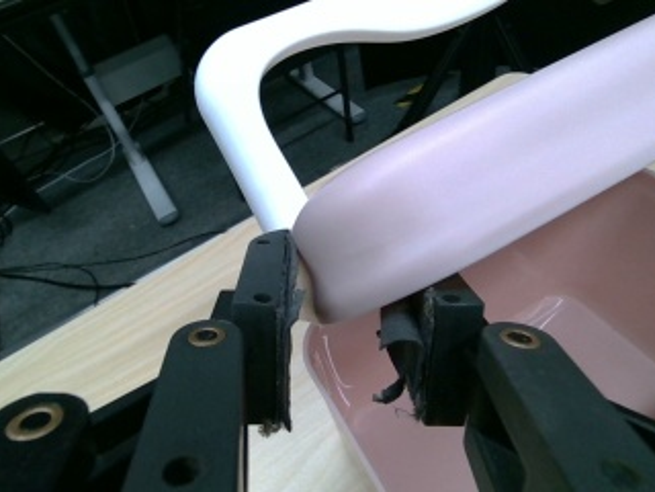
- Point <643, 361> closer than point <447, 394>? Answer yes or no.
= no
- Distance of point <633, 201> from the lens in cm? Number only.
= 26.8
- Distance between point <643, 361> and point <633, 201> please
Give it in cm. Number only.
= 11.8
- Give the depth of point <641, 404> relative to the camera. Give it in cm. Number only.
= 29.5
